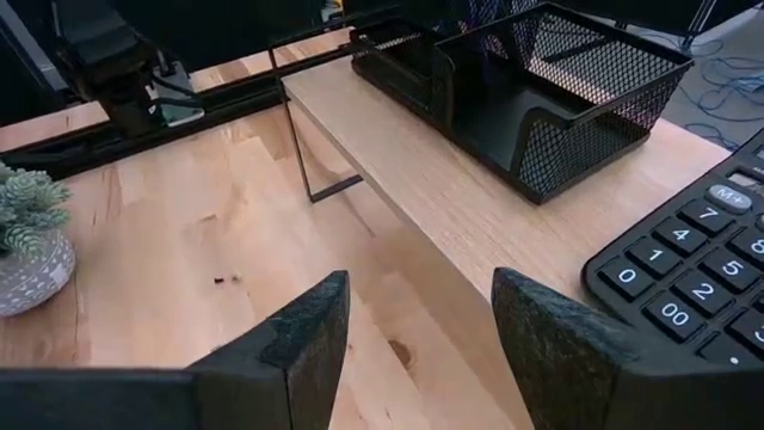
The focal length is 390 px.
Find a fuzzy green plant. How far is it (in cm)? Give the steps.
Position in the image: (30, 191)
Endpoints: (35, 171), (35, 255)
Size in pixels = 255 - 171 = 84 px
True size ~ 7.3 cm
Depth = focal length * true size / size in pixels = 390 * 7.3 / 84 = 33.9 cm
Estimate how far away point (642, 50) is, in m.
0.24
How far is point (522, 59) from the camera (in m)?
0.29
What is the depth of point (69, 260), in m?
0.37
